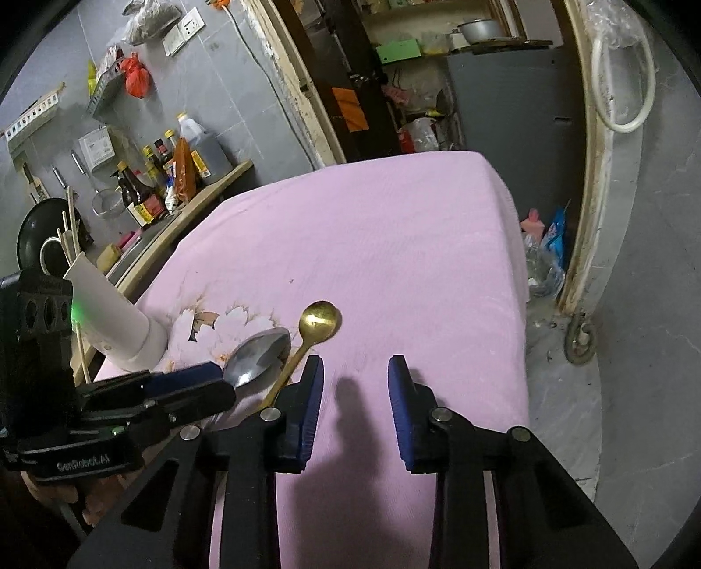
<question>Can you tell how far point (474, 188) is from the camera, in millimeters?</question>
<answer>About 219 mm</answer>
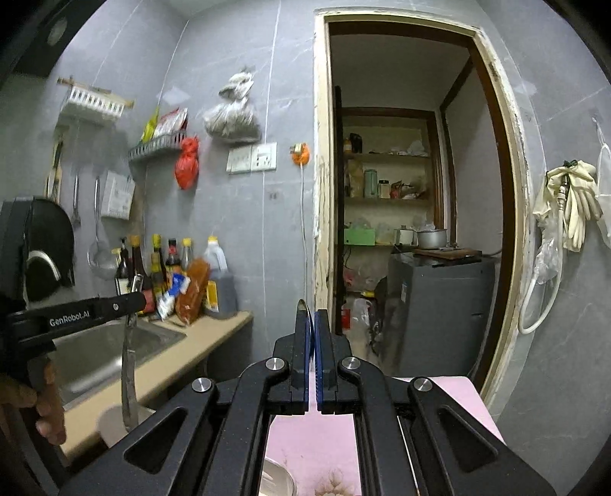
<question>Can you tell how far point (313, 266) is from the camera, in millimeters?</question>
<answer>About 706 mm</answer>
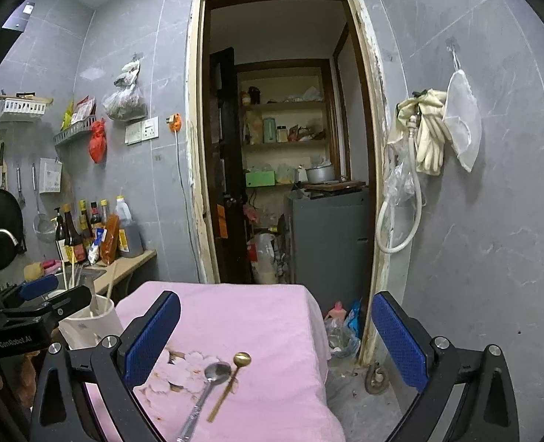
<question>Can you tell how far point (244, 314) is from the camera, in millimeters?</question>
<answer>About 453 mm</answer>
